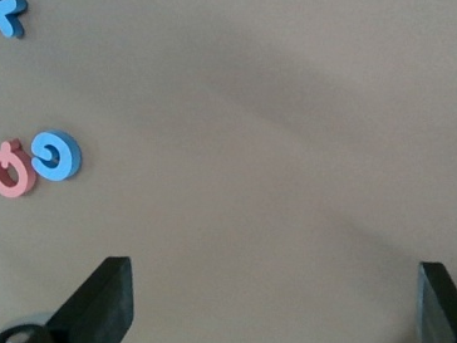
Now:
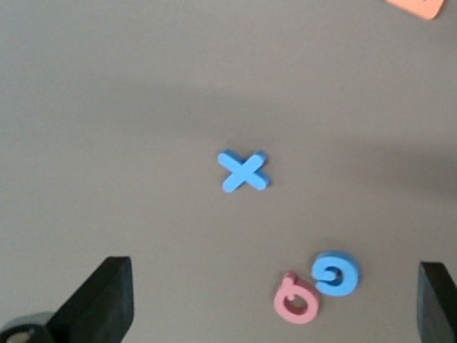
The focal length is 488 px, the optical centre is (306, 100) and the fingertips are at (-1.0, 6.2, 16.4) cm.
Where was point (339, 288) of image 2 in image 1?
[52, 171]
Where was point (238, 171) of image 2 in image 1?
out of view
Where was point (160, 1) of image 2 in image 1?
out of view
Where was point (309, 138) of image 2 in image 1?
[71, 0]
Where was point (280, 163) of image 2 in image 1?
[38, 16]
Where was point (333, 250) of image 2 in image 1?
[59, 129]
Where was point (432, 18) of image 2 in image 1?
out of view
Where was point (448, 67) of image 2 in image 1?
out of view
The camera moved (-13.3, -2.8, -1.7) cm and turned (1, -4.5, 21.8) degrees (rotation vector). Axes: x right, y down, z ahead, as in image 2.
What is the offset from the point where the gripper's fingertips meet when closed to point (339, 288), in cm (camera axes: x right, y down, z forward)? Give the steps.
Same point in image 1: (52, 171)
Lens distortion: small
Without the rotation = (52, 171) rotated by (-1, 4.5, -21.8) degrees = (141, 257)
Shift in x = 141 - 339 = -198 px
Pixels from centre = 141 - 306 = -165 px
Depth = (focal length * move right - pixels from centre * move ahead) / shift = (488 * (-13.3) - (-165) * (-1.7)) / (-198) = (-6490.4 - 280.5) / (-198) = -6770.9 / (-198) = 34.2 cm
Right of the camera = (x - centre x) * depth / focal length = (339 - 306) * 34.2 / 488 = 2.3 cm
Down from the camera = (y - centre y) * depth / focal length = (288 - 100) * 34.2 / 488 = 13.2 cm
Offset = (right, down, depth) - fingertips = (2.3, 13.2, 34.2) - (-1.0, 6.2, 16.4) = (3.3, 7.0, 17.8) cm
Would closing now pinch that exact spot? no
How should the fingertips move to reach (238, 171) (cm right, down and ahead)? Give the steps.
Same point in image 1: out of view, so can't triangulate
Depth ≈ 33.0 cm
Right of the camera = (x - centre x) * depth / focal length = (238 - 306) * 33.0 / 488 = -4.6 cm
Down from the camera = (y - centre y) * depth / focal length = (171 - 100) * 33.0 / 488 = 4.8 cm
Offset = (right, down, depth) - fingertips = (-4.6, 4.8, 33.0) - (-1.0, 6.2, 16.4) = (-3.6, -1.4, 16.6) cm
Would closing now pinch that exact spot? no
